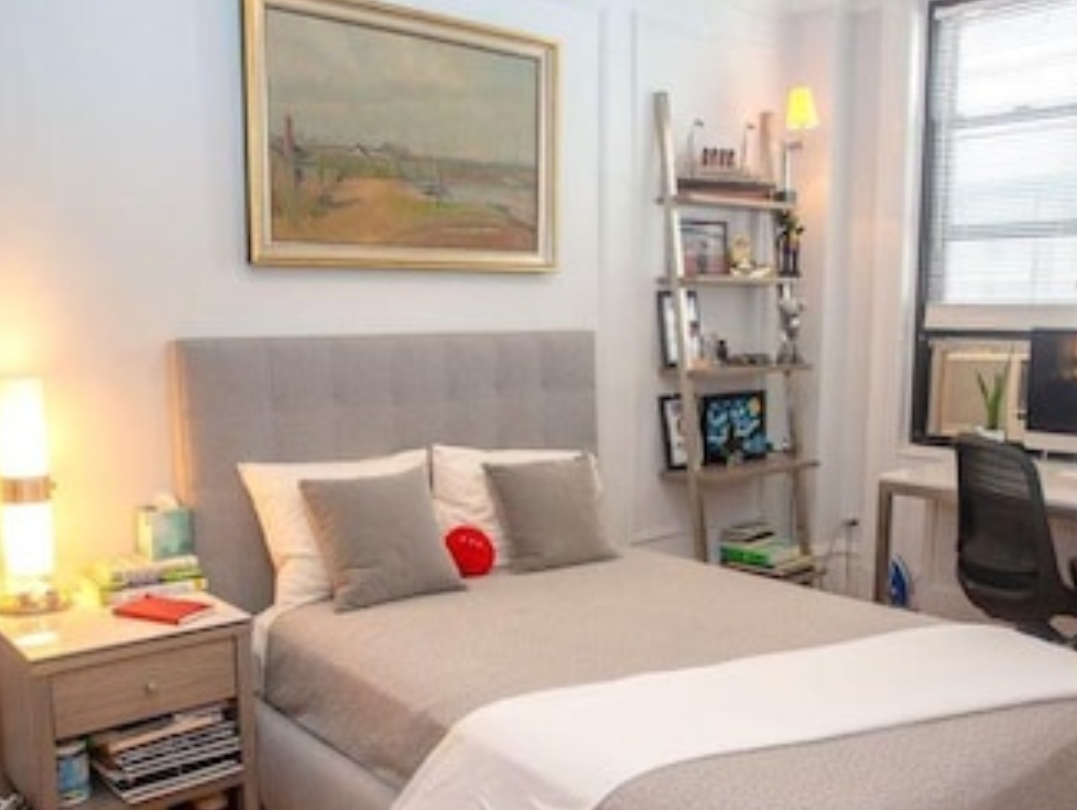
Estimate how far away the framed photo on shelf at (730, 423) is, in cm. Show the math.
Edges: (735, 391), (735, 463)
Actual size ≈ 29.9 cm
Size in pixels = 463 - 391 = 72 px
Focal length ≈ 1080 px
Depth = focal length · actual size / size in pixels = 1080 · 29.9 / 72 = 448.5 cm
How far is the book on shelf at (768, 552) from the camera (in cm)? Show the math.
Edges: (718, 557), (802, 551)
Actual size ≈ 34.3 cm
Size in pixels = √((802 - 718)² + (557 - 551)²) = 84 px
Depth = focal length · actual size / size in pixels = 1080 · 34.3 / 84 = 441.0 cm
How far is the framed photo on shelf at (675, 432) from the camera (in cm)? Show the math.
Edges: (670, 393), (676, 471)
Actual size ≈ 31.4 cm
Size in pixels = √((676 - 670)² + (471 - 393)²) = 78 px
Depth = focal length · actual size / size in pixels = 1080 · 31.4 / 78 = 434.8 cm
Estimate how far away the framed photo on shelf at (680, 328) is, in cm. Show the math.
Edges: (672, 289), (678, 367)
Actual size ≈ 30.6 cm
Size in pixels = √((678 - 672)² + (367 - 289)²) = 78 px
Depth = focal length · actual size / size in pixels = 1080 · 30.6 / 78 = 423.7 cm
